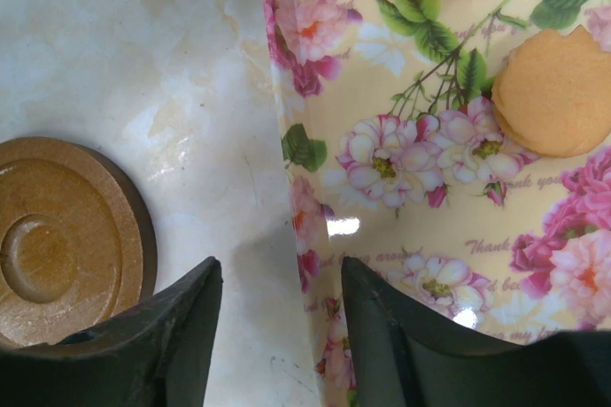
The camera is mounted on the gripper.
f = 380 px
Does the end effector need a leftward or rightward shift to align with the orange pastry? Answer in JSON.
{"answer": "right"}

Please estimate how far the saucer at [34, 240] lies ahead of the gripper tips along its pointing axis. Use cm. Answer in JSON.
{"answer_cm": 2.2}

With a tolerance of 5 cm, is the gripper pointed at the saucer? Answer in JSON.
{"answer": false}

